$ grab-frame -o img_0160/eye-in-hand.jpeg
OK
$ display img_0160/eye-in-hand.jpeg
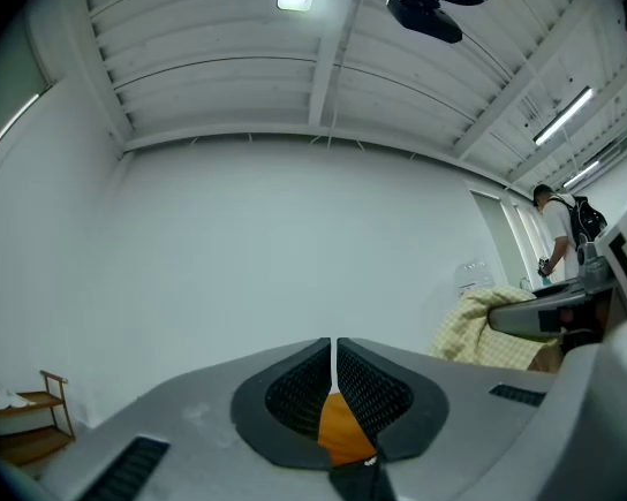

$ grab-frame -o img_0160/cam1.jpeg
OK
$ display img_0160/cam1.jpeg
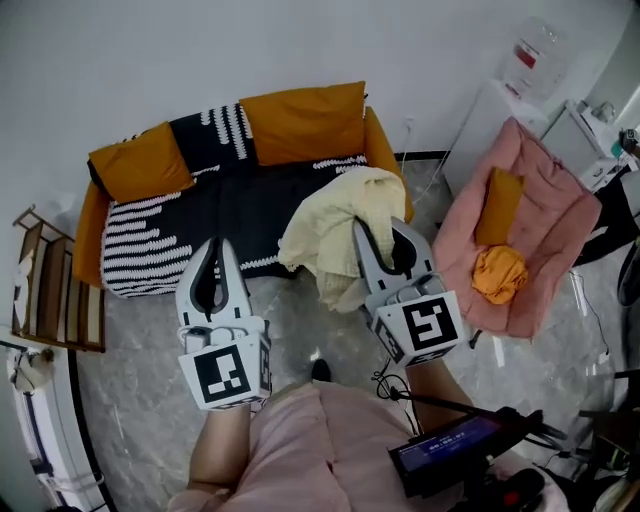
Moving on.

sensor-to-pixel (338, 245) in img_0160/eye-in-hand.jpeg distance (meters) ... 1.07
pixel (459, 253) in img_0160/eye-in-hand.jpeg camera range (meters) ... 1.23
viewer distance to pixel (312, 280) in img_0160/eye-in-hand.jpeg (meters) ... 0.96
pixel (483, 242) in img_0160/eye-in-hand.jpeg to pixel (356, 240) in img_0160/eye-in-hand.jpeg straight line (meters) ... 1.55
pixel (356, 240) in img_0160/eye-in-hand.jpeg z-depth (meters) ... 1.11
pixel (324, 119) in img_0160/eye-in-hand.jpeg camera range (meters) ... 1.30
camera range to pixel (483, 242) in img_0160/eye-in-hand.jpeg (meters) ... 1.37
